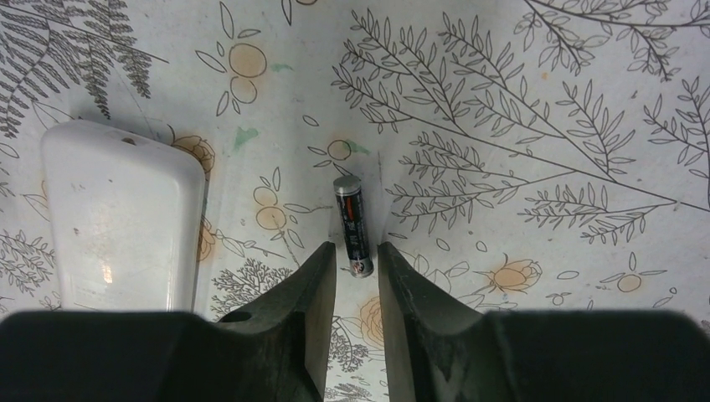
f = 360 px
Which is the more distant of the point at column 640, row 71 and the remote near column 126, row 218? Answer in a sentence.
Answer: Given the point at column 640, row 71 and the remote near column 126, row 218, the farther one from the lens is the remote near column 126, row 218.
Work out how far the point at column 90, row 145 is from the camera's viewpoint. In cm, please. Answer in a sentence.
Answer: Relative to the camera, the point at column 90, row 145 sits at a depth of 12.1 cm.
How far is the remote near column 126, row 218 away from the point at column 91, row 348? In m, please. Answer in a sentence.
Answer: The straight-line distance between the remote near column 126, row 218 and the point at column 91, row 348 is 0.119 m.
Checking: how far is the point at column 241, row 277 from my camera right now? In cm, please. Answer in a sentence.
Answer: The camera is separated from the point at column 241, row 277 by 16.6 cm.
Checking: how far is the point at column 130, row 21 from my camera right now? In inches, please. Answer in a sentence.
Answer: Looking through the camera, the point at column 130, row 21 is about 4.6 in away.
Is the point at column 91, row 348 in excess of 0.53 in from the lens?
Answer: yes
